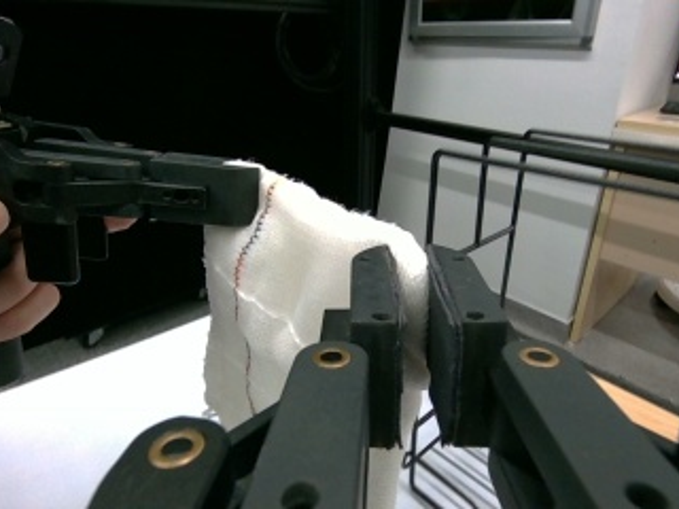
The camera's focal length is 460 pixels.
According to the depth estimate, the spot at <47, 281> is 19 centimetres from the camera.
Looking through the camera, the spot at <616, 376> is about 137 centimetres away.
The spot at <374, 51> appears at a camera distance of 144 centimetres.
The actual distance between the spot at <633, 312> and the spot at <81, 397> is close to 183 centimetres.
